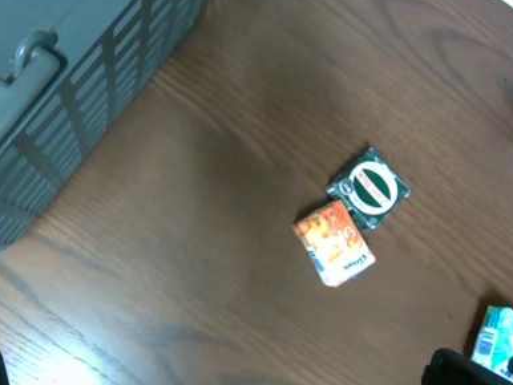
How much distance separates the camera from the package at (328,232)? The camera sees the package at (328,232) at a depth of 42.8 cm.
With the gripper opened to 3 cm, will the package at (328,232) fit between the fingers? no
